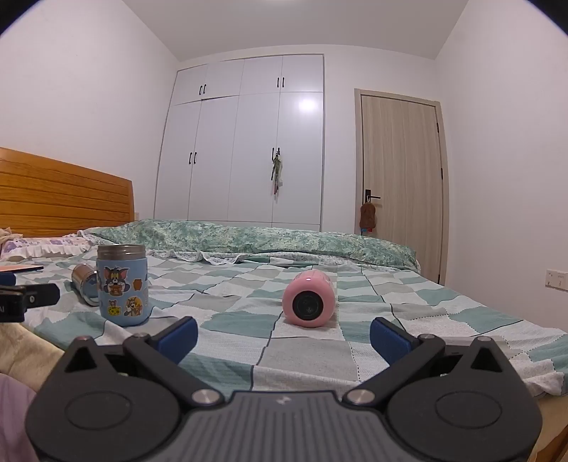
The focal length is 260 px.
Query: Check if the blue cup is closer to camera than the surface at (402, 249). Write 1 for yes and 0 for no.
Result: 1
